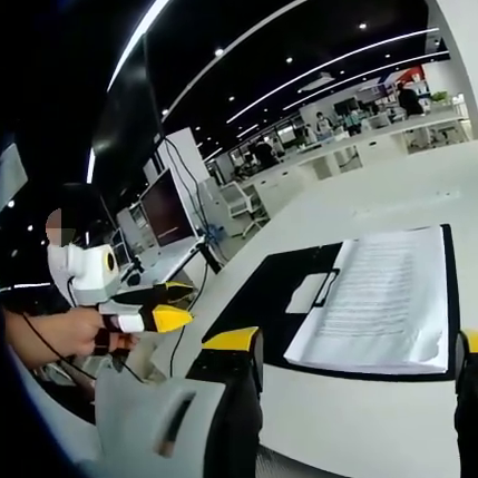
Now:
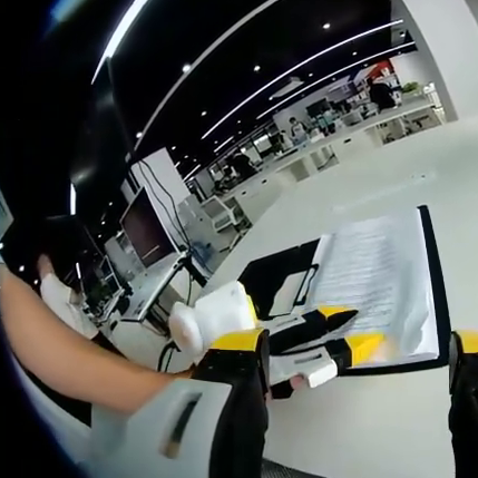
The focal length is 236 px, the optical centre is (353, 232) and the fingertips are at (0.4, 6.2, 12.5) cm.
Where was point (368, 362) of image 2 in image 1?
[381, 368]
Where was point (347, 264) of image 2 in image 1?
[367, 272]
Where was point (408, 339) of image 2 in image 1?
[422, 350]
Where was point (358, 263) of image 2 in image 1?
[378, 272]
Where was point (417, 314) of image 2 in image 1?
[432, 328]
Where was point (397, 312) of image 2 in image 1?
[412, 322]
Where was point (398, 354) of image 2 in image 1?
[410, 363]
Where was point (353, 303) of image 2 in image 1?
[371, 310]
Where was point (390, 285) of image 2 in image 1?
[408, 297]
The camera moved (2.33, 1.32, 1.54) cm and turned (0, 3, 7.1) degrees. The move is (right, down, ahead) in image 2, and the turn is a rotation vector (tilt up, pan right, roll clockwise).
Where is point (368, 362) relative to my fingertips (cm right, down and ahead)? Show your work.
Match in image 1: (381, 368)
Lens distortion: too large to triangulate
Estimated depth ≈ 21.8 cm
Right of the camera ≈ 1.5 cm
Down from the camera ≈ 13.6 cm
Offset = (right, down, depth) - fingertips = (1.5, 13.6, 21.8) - (0.4, 6.2, 12.5) = (1.1, 7.4, 9.3) cm
Would closing now pinch that exact spot? no
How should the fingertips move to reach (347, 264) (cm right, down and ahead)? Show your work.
Match in image 1: (367, 272)
Lens distortion: too large to triangulate
Estimated depth ≈ 38.1 cm
Right of the camera = (x - centre x) * depth / focal length = (347 - 353) * 38.1 / 236 = -1.0 cm
Down from the camera = (y - centre y) * depth / focal length = (264 - 232) * 38.1 / 236 = 5.2 cm
Offset = (right, down, depth) - fingertips = (-1.0, 5.2, 38.1) - (0.4, 6.2, 12.5) = (-1.4, -1.0, 25.6) cm
Would closing now pinch that exact spot? no
